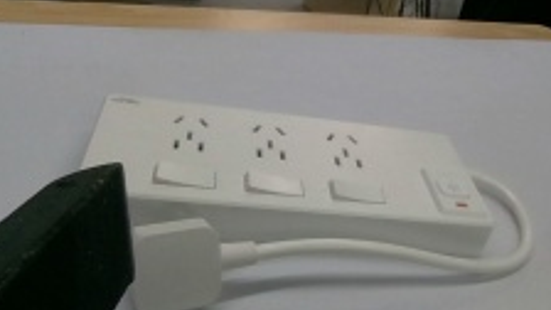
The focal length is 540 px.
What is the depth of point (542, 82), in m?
0.530
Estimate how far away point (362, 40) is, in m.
0.519
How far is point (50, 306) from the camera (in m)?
0.072
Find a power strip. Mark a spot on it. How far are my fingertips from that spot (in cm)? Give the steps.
Where the fingertips would meet: pixel (355, 188), depth ≈ 11.4 cm
Power strip: pixel (286, 178), depth ≈ 27.6 cm
Forward = object depth - fingertip depth = 27.6 - 11.4 = 16.2 cm
Right of the fingertips ≈ -2.2 cm
Down from the fingertips ≈ 0.6 cm
Distance = √(forward² + right² + down²) = √(16.2² + (-2.2)² + 0.6²) = 16.4 cm
